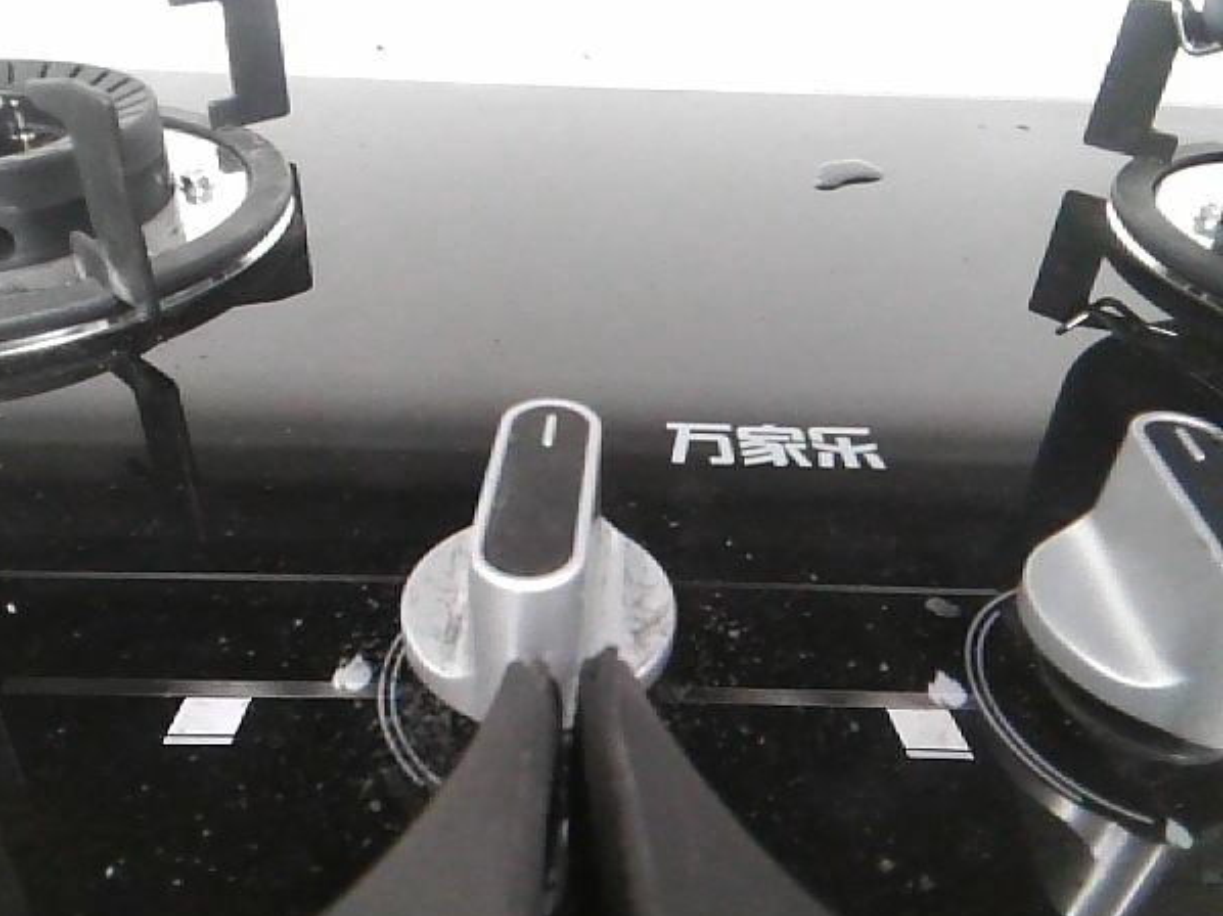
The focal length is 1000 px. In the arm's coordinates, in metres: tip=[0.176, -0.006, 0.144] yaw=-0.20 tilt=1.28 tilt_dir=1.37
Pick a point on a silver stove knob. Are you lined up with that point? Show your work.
Silver stove knob: pixel (538, 569)
Spot straight below the gripper: (561, 905)
Error right in the image ≈ -0.004 m
Error up in the image ≈ 0.021 m
Image right, in the arm's axes = (cos(yaw), sin(yaw)) = (cos(-0.20), sin(-0.20)) = (0.980, -0.199)
Image up, in the arm's axes = (-sin(yaw), cos(yaw)) = (0.199, 0.980)
Move = error right × image right + error up × image up = -0.004 × (0.980, -0.199) + 0.021 × (0.199, 0.980) = (0.000, 0.021) m
New position = tip + move = (0.176, -0.006) + (0.000, 0.021) = (0.176, 0.015) m
Length of the move = √(0.000² + 0.021²) = 0.021 m
Lined up (within 0.02 m)? 0.021 ≥ 0.02, so no
